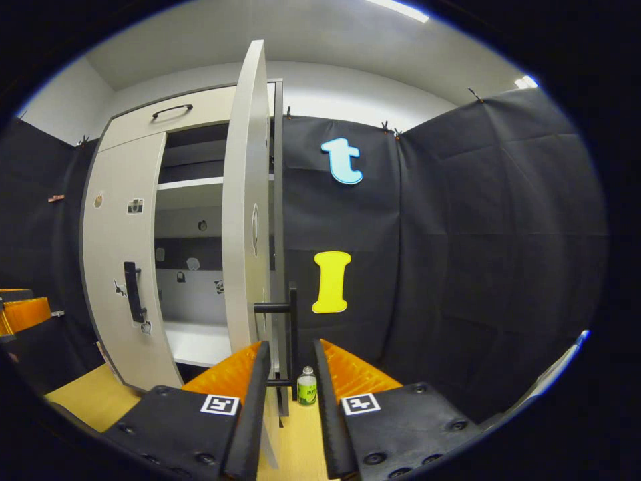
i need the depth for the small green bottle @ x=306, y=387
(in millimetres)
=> 475mm.
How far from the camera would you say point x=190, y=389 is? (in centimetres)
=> 6.4cm.
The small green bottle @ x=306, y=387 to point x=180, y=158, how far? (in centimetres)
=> 87.8cm.
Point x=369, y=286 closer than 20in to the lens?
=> No.
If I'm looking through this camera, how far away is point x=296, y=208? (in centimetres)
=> 87.8cm.
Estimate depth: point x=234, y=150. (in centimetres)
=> 12.7cm.
